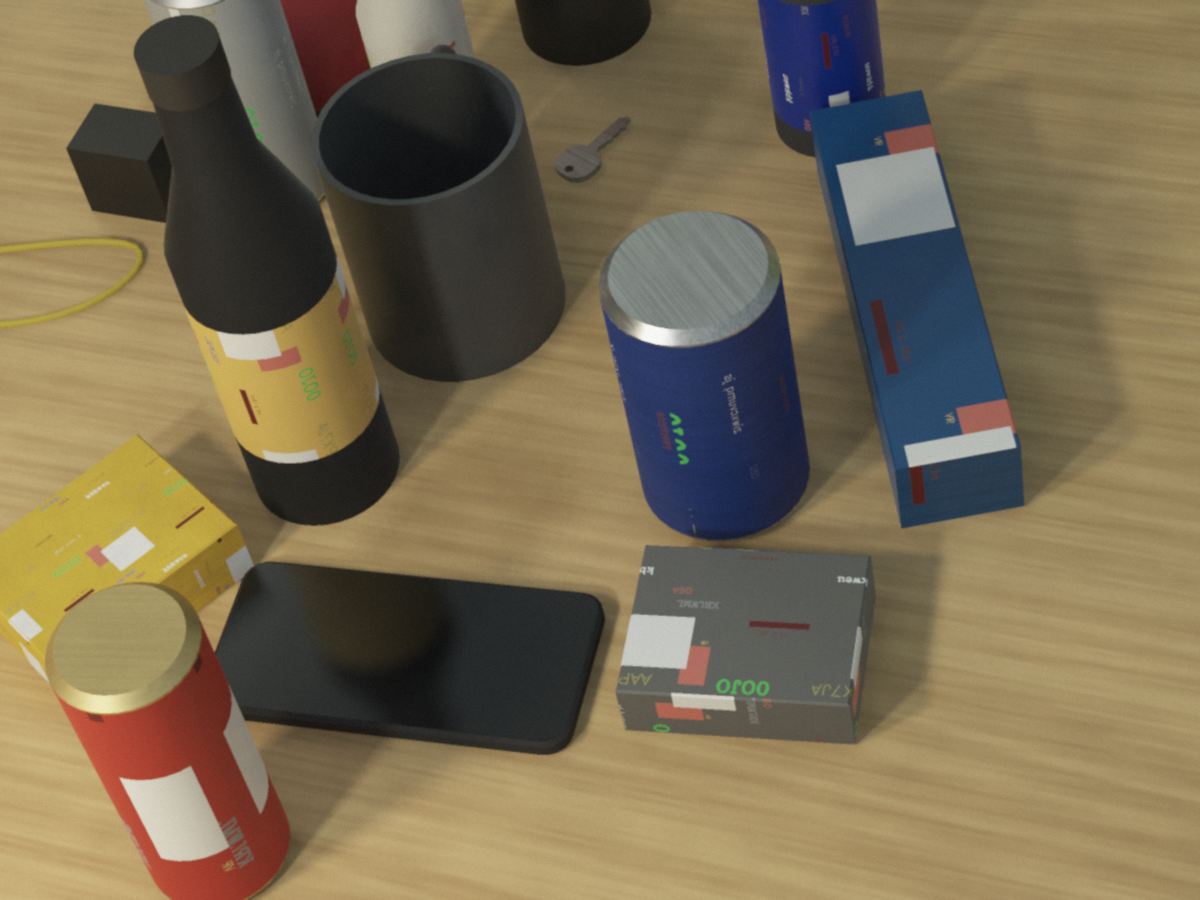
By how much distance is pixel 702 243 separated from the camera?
101.6cm

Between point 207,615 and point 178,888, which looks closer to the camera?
point 178,888

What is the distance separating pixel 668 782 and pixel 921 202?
0.879 feet

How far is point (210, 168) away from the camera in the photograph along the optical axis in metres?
0.985

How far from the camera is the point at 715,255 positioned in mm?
1011

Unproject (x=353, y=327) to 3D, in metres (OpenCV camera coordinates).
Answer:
(-0.094, -0.047, 1.067)

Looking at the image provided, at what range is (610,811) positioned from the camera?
1013 mm

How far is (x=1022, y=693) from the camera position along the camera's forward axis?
3.340 ft

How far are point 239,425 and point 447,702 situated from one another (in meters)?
0.138

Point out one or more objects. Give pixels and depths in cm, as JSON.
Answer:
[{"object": "phone", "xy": [410, 656], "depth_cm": 106.0}, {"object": "bottle", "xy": [264, 292], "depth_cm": 101.6}]

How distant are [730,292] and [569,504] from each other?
5.70 inches

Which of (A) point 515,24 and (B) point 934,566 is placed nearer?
(B) point 934,566

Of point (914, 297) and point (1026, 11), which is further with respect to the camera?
point (1026, 11)

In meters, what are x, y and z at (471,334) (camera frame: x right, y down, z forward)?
(-0.052, -0.047, 1.135)

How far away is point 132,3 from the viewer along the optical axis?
1.342 meters

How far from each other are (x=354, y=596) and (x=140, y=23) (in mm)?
380

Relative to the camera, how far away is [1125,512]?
41.83 inches

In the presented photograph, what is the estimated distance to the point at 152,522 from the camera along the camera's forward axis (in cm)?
109.3
